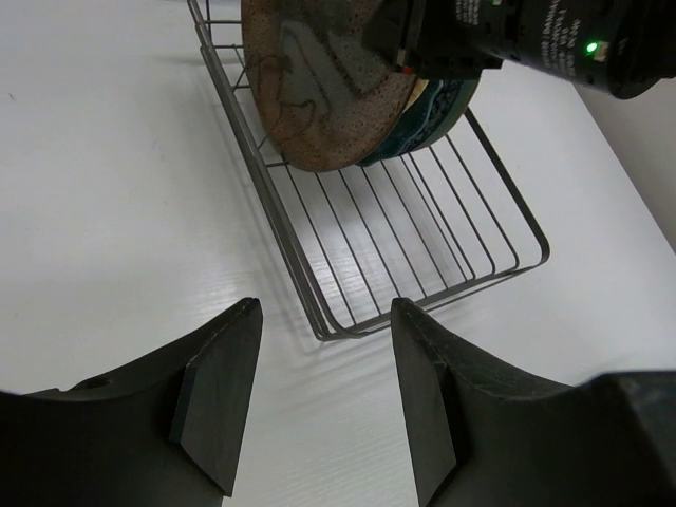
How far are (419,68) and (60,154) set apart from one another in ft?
1.129

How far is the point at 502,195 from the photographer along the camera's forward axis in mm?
579

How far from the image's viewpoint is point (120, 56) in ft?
1.494

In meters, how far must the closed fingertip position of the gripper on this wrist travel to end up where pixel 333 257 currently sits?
0.294

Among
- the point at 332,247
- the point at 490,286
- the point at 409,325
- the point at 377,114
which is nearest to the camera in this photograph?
the point at 409,325

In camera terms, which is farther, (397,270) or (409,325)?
(397,270)

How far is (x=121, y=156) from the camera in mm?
408

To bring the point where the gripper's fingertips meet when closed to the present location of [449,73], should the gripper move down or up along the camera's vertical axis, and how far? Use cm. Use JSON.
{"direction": "up", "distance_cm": 13.0}

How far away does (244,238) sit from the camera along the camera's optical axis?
0.418 meters

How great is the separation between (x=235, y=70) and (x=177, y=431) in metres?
0.512

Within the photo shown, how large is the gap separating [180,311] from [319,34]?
0.271m

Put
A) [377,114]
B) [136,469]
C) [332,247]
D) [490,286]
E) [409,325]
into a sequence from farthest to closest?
[490,286]
[332,247]
[377,114]
[409,325]
[136,469]

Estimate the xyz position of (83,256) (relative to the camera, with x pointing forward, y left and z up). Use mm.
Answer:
(358, 225, 3)

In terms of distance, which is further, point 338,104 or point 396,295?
point 396,295

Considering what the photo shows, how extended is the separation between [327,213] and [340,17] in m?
0.195

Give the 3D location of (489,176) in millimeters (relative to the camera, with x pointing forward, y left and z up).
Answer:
(587, -212, 118)

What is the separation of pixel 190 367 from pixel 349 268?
362mm

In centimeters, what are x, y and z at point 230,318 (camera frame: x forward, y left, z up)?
(11.9, 3.2, -1.7)

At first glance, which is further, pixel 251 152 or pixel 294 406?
pixel 251 152

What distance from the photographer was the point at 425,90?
0.366 m

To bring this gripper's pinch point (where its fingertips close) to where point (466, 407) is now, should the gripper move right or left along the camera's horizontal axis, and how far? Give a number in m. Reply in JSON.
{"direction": "right", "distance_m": 0.025}

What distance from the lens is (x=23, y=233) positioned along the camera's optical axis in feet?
1.145

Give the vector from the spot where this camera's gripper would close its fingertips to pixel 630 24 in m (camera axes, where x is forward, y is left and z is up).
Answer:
(0.003, -0.114, 0.104)

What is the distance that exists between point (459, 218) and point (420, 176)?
0.240 ft

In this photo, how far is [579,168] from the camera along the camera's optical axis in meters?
0.673

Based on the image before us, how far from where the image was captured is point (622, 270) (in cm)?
60.8

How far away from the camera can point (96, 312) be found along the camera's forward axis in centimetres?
34.3
